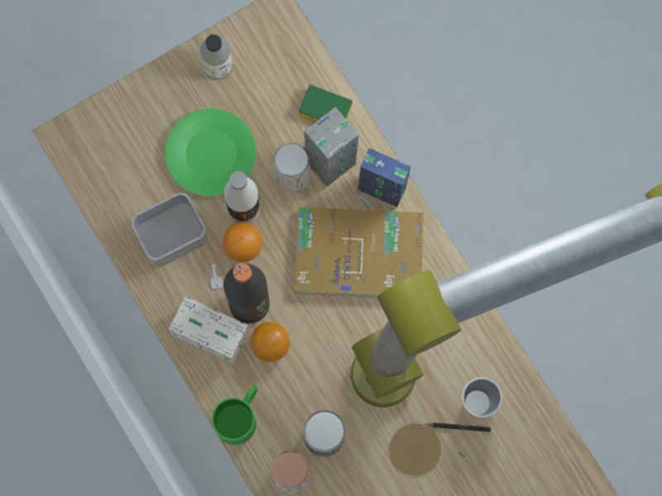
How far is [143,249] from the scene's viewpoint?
2.984 m

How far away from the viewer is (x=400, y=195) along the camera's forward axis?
2915mm

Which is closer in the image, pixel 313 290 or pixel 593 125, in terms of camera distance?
pixel 313 290

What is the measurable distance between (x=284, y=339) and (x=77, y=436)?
90.8 cm

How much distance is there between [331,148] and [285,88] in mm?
282

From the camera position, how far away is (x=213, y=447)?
360.9 cm

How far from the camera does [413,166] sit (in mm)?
3751

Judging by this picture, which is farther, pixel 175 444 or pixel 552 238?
pixel 175 444

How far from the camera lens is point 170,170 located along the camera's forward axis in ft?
9.838

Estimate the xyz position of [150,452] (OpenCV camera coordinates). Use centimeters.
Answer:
(-29.8, 33.8, 263.4)

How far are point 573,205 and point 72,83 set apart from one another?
1216 mm

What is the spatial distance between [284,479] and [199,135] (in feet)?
2.256

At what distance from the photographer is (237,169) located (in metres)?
3.009

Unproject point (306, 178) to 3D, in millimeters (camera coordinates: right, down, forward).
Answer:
(-45, -129, 2951)

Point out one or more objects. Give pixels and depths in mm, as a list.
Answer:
- pencil [459,426]: 2911 mm
- can [290,471]: 2779 mm

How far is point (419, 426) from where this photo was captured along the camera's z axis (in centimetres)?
291.6

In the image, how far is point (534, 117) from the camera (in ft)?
12.400

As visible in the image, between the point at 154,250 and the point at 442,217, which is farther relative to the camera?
the point at 442,217
